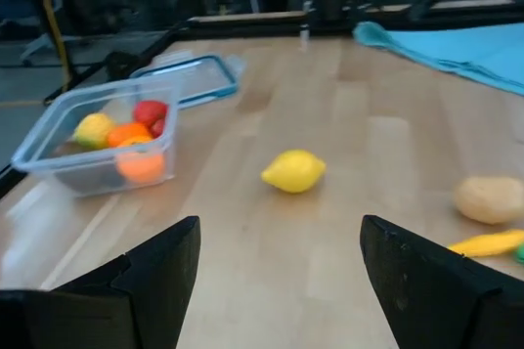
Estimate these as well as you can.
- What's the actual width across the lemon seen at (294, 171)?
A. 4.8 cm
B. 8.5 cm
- A
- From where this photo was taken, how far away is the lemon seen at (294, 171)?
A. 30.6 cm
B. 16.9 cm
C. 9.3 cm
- A
